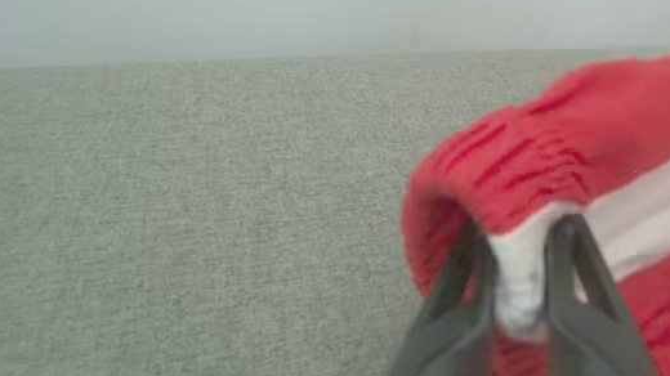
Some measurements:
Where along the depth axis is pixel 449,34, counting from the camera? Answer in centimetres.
45.7
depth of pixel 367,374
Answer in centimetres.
15.2
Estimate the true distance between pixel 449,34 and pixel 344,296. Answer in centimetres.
32.9
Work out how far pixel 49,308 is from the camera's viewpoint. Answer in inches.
6.9
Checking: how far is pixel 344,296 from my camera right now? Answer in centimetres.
17.1
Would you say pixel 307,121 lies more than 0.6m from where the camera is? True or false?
false
